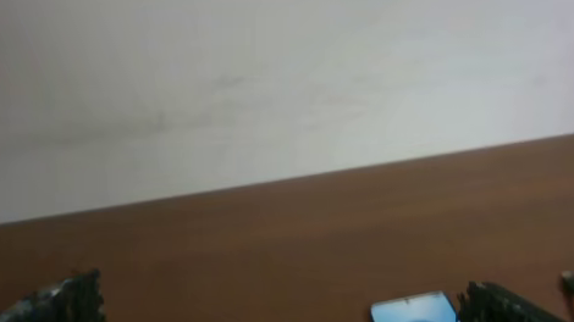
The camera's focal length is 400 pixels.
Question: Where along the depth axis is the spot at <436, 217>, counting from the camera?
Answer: 0.49 m.

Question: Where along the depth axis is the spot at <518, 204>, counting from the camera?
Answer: 0.49 m.

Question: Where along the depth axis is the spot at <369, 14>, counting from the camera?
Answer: 0.54 m.

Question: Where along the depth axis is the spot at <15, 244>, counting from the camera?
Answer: 0.59 m.

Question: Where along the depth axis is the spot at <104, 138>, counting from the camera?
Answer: 0.59 m.

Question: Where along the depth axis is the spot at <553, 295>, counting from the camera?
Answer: 0.36 m.

